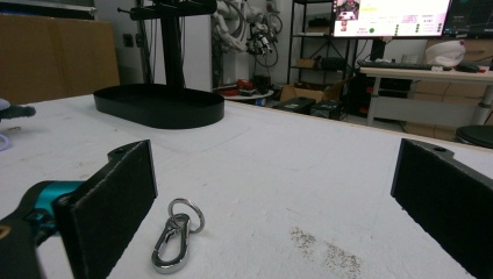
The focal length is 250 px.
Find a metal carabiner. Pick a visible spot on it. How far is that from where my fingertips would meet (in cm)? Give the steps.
Where the fingertips would meet: pixel (266, 158), depth ≈ 11.2 cm
Metal carabiner: pixel (177, 226), depth ≈ 18.4 cm
Ahead = object depth - fingertip depth = 18.4 - 11.2 = 7.2 cm
Right of the fingertips ≈ -5.9 cm
Down from the fingertips ≈ 5.5 cm
Total distance = √(ahead² + right² + down²) = √(7.2² + (-5.9)² + 5.5²) = 10.8 cm
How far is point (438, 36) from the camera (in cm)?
137.9
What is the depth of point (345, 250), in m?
0.170
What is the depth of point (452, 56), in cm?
136.7
